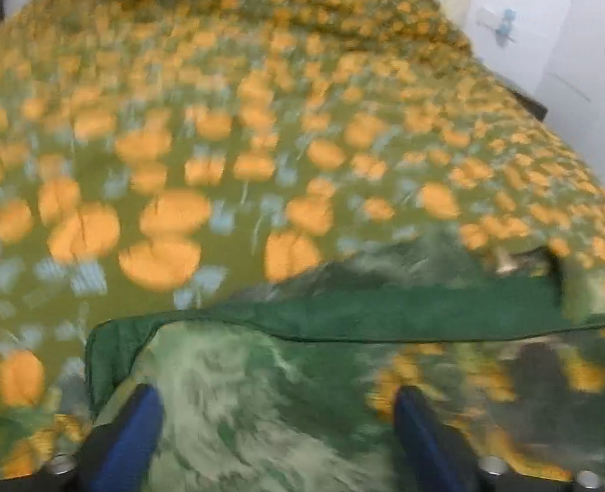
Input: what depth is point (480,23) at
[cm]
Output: 140.8 cm.
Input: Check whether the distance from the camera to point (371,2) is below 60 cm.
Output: No.
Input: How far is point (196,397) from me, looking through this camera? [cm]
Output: 12.3 cm.
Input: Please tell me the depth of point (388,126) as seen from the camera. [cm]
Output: 45.3 cm.
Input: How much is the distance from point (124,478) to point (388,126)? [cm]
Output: 46.7 cm.
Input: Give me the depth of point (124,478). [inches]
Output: 2.6 in.
